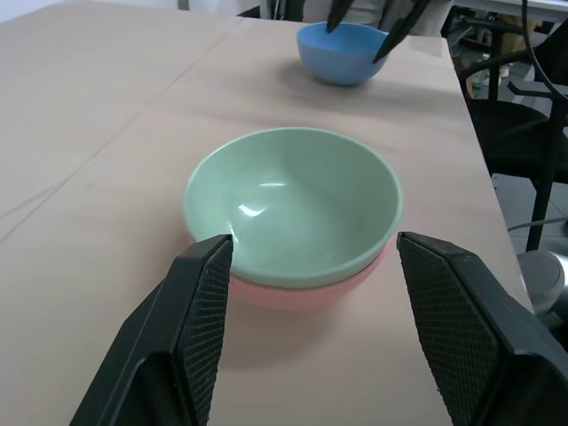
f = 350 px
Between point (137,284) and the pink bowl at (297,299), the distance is 11.3 cm.
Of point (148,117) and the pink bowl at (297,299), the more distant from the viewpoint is point (148,117).
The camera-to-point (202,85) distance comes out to 45.1 cm.
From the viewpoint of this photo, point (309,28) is 49.2 cm away.
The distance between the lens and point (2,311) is 21.2 cm.
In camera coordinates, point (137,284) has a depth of 22.4 cm.
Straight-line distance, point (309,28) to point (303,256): 39.0 cm.
